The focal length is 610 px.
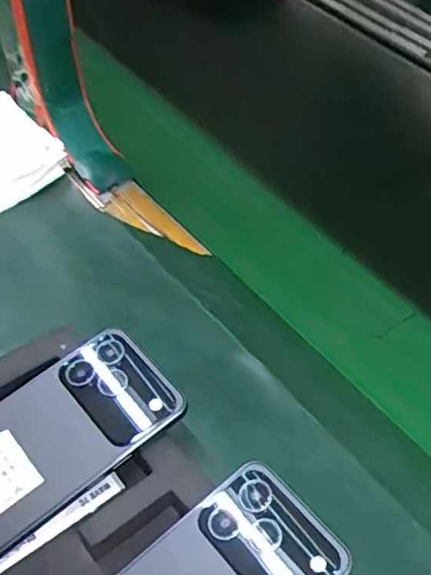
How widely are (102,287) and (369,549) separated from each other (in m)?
0.258

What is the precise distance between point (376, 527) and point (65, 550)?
6.83 inches

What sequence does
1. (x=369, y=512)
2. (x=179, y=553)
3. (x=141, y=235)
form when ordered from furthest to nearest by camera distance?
(x=141, y=235) → (x=369, y=512) → (x=179, y=553)

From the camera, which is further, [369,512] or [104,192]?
[104,192]

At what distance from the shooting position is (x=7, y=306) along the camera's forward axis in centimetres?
44.8

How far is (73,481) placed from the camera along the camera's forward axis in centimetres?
31.8

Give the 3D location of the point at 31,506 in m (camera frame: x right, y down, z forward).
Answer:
(-0.096, 0.115, 0.314)

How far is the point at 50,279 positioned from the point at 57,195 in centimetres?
9.7

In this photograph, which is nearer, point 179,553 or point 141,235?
point 179,553

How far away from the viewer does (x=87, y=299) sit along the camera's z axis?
1.471 ft

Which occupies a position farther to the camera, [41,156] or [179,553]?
[41,156]

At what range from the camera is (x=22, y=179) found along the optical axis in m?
0.518

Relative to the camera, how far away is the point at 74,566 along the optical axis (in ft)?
1.017

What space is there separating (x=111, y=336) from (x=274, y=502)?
0.446ft

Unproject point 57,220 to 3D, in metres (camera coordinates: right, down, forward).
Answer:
(-0.125, -0.051, 0.507)

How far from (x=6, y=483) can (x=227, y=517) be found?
0.121 meters

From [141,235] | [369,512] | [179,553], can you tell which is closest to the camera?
[179,553]

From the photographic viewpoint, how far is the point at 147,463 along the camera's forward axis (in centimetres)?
32.9

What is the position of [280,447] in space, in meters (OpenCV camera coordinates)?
(0.040, 0.098, 0.364)

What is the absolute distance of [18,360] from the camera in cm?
37.4

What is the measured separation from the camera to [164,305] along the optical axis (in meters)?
0.445

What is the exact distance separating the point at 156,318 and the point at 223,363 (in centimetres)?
6.2

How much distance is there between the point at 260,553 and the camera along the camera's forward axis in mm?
283
